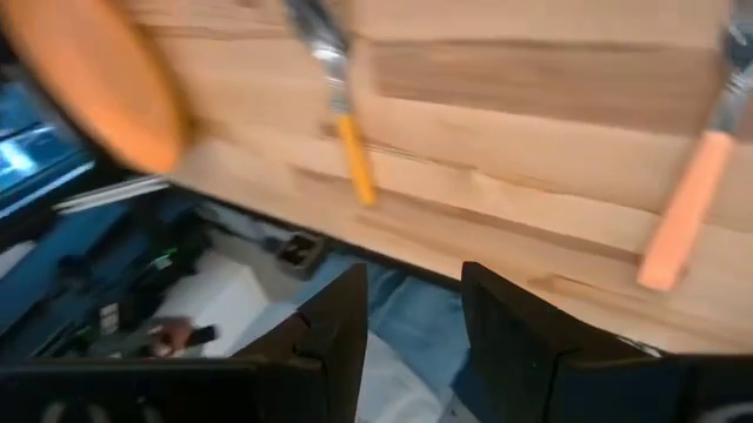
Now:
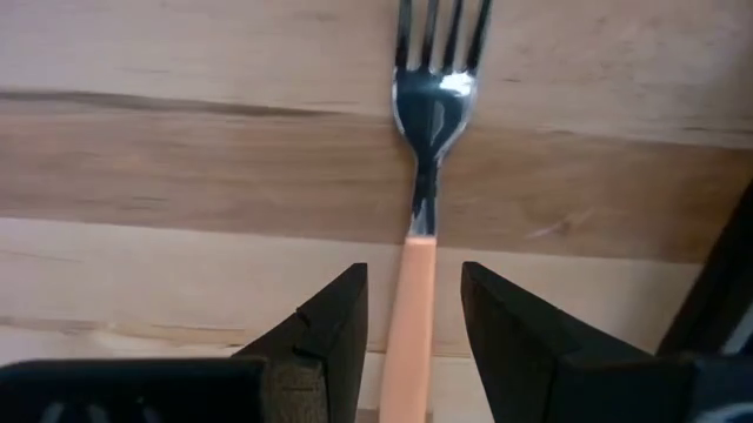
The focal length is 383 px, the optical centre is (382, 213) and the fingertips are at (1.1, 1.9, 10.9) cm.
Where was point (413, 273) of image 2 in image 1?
[702, 160]
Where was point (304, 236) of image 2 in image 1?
[622, 128]
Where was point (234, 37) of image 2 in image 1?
out of view
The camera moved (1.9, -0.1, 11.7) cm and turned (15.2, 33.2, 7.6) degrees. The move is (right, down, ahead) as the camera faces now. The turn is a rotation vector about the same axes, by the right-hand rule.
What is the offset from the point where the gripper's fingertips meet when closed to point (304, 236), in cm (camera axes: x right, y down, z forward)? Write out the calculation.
In image 1: (622, 128)
Lens distortion: small
Without the rotation = (622, 128) rotated by (-15.2, -33.2, -7.6) degrees = (367, 226)
Shift in x = 367 - 304 = 63 px
Pixels from centre = 367 - 382 = -15 px
Depth = (focal length × move right - pixels from centre × move ahead) / shift = (383 × 1.9 - (-15) × 11.7) / 63 = (727.7 - (-175.5)) / 63 = 903.2 / 63 = 14.3 cm
Right of the camera = (x - centre x) × depth / focal length = (304 - 382) × 14.3 / 383 = -2.9 cm
Down from the camera = (y - centre y) × depth / focal length = (236 - 213) × 14.3 / 383 = 0.9 cm
Offset = (right, down, depth) - fingertips = (-2.9, 0.9, 14.3) - (1.1, 1.9, 10.9) = (-4.0, -1.0, 3.4) cm
Would the fingertips close on that exact spot? no
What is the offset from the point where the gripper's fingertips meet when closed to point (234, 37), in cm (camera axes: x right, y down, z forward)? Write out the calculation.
In image 1: out of view, so can't triangulate
Depth ≈ 10.7 cm
Right of the camera = (x - centre x) × depth / focal length = (234 - 382) × 10.7 / 383 = -4.1 cm
Down from the camera = (y - centre y) × depth / focal length = (37 - 213) × 10.7 / 383 = -4.9 cm
Offset = (right, down, depth) - fingertips = (-4.1, -4.9, 10.7) - (1.1, 1.9, 10.9) = (-5.2, -6.8, -0.2) cm
Would the fingertips close on that exact spot? no
